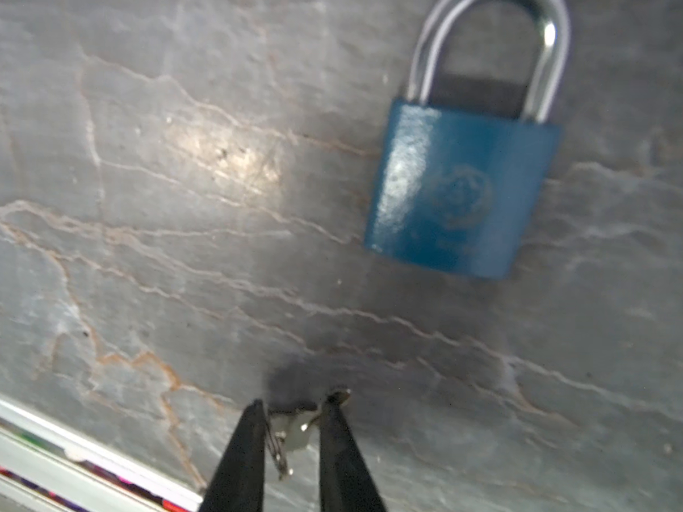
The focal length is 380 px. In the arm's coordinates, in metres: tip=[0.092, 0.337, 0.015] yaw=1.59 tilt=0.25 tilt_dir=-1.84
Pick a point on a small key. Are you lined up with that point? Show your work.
Small key: at (290, 436)
Spot straight below the gripper: (291, 409)
Offset right in the image ≈ 0.000 m
Offset up in the image ≈ -0.009 m
Image right, in the arm's axes = (cos(yaw), sin(yaw)) = (cos(1.59), sin(1.59)) = (-0.019, 1.000)
Image up, in the arm's axes = (-sin(yaw), cos(yaw)) = (-1.000, -0.019)
Move = offset right × image right + offset up × image up = 0.000 × (-0.019, 1.000) + (-0.009) × (-1.000, -0.019) = (0.009, 0.000) m
Goal = tip + move = (0.092, 0.337) + (0.009, 0.000) = (0.101, 0.337) m
Distance to move = √(0.009² + 0.000²) = 0.009 m
Lined up (within 0.02 m)? 0.009 < 0.02, so yes
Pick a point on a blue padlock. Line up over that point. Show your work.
Blue padlock: at (464, 188)
Spot straight below the gripper: (291, 409)
Offset right in the image ≈ 0.030 m
Offset up in the image ≈ 0.062 m
Image right, in the arm's axes = (cos(yaw), sin(yaw)) = (cos(1.59), sin(1.59)) = (-0.019, 1.000)
Image up, in the arm's axes = (-sin(yaw), cos(yaw)) = (-1.000, -0.019)
Move = offset right × image right + offset up × image up = 0.030 × (-0.019, 1.000) + 0.062 × (-1.000, -0.019) = (-0.063, 0.029) m
Goal = tip + move = (0.092, 0.337) + (-0.063, 0.029) = (0.029, 0.366) m
Distance to move = √((-0.063)² + 0.029²) = 0.069 m
Already lined up (within 0.02 m)? 0.069 ≥ 0.02, so no
